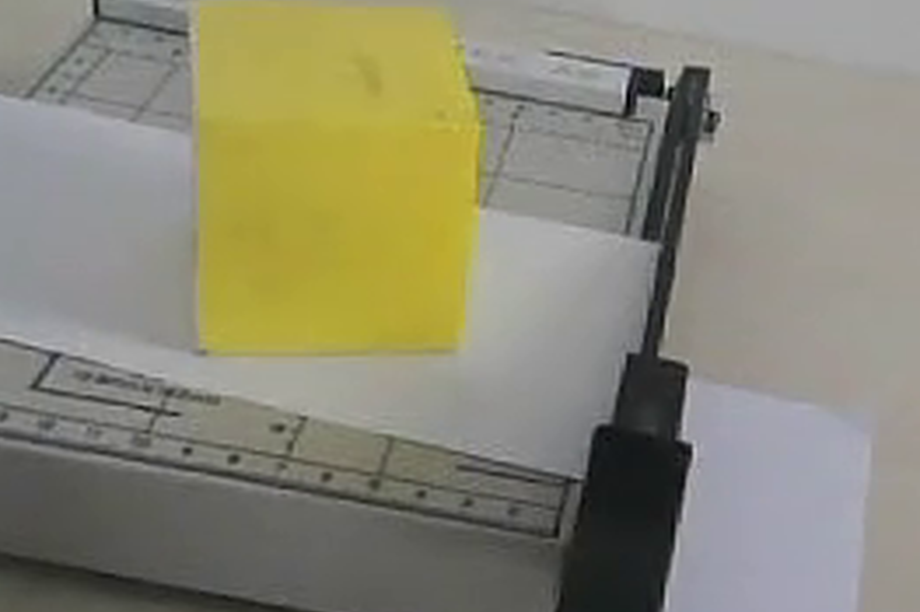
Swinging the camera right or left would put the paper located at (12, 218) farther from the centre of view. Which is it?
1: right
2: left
1
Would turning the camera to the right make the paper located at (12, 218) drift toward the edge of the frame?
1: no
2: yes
2
